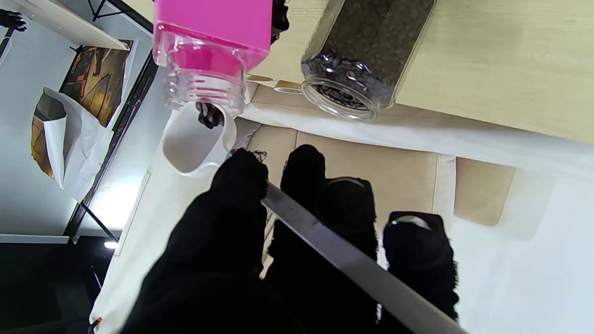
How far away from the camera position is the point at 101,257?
2735 mm

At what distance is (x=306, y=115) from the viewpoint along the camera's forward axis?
2.510 ft

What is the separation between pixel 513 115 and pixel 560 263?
0.236 meters

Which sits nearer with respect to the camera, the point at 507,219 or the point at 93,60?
the point at 507,219

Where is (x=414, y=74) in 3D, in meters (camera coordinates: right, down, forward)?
(0.214, -0.163, 0.424)

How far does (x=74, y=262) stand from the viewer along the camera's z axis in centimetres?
252.4

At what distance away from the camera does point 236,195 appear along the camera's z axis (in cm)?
7.9

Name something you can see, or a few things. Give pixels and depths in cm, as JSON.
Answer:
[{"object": "bowl", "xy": [199, 144], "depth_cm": 13.6}]

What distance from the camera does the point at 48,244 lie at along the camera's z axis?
7.959ft

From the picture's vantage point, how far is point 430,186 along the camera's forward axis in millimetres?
514

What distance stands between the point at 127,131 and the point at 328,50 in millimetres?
2667

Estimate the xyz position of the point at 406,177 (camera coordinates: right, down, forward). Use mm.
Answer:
(259, 13, 550)

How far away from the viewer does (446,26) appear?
0.987 ft

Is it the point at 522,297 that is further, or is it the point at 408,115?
the point at 408,115

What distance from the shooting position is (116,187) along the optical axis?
249.6cm

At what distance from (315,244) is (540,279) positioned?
49.5 cm

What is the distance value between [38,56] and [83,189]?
108.3cm

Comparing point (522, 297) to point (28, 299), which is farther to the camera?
point (28, 299)
